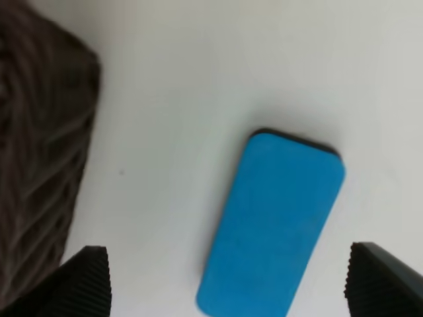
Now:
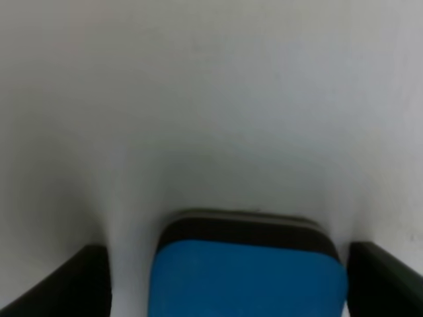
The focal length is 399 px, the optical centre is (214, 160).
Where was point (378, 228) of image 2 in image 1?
[375, 158]
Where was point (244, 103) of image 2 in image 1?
[320, 77]
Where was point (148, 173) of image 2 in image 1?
[261, 104]
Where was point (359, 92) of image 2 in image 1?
[379, 82]
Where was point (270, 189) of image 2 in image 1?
[323, 125]
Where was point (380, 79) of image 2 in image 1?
[390, 77]
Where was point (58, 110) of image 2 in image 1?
[227, 63]
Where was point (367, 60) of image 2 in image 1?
[386, 67]
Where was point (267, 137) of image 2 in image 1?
[327, 97]
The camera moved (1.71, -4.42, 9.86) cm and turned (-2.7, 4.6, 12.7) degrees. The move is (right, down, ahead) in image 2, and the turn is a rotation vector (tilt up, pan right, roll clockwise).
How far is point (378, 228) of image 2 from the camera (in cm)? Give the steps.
Same point in image 1: (375, 158)
Lens distortion: small
With the camera's turn undone = (375, 158) rotated by (2.7, -4.6, -12.7) degrees = (333, 109)
Parallax in y = 109 − 228 = -119 px
Pixels from centre = 109 − 160 = -51 px
Depth = (focal length × move down − pixels from centre × move ahead) / parallax = (399 × (-4.42) − (-51) × 9.86) / (-119) = (-1763.58 − (-502.86)) / (-119) = -1260.72 / (-119) = 10.6 cm
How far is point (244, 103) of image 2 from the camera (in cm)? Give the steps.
Same point in image 1: (320, 77)
Lens distortion: small
With the camera's turn undone = (320, 77) rotated by (2.7, -4.6, -12.7) degrees = (265, 41)
Parallax in y = 41 − 103 = -62 px
Pixels from centre = 41 − 160 = -119 px
Depth = (focal length × move down − pixels from centre × move ahead) / parallax = (399 × (-4.42) − (-119) × 9.86) / (-62) = (-1763.58 − (-1173.34)) / (-62) = -590.24 / (-62) = 9.5 cm
